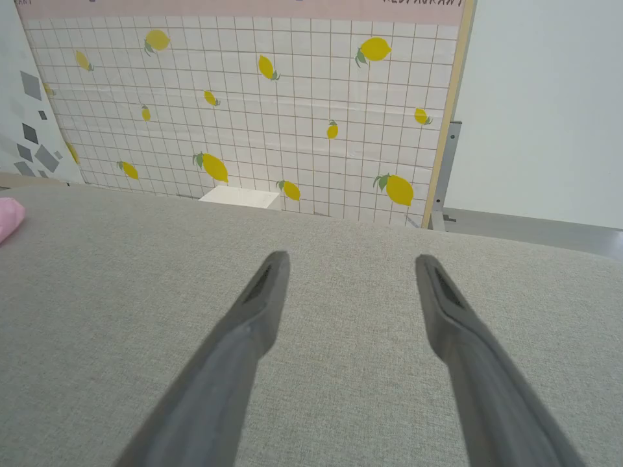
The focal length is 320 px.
depth of point x=545, y=169
Reply in plain English. I'd say 92.6 cm.
depth of point x=432, y=50
Reply in plain English. I'd say 70.5 cm.
depth of point x=328, y=344
Reply in plain English. I'd say 26.9 cm.
depth of point x=333, y=270
Reply in plain English. I'd say 35.3 cm.
depth of point x=239, y=179
Reply in plain English. I'd say 104.7 cm.
depth of point x=563, y=276
Reply in plain English. I'd say 34.5 cm.
Could you tell me how far apart point x=563, y=276 and point x=545, y=169 really are? Reply in plain English. Somewhere around 76.7 cm.
Is distance camera to point x=468, y=186 smaller than 51 cm? No
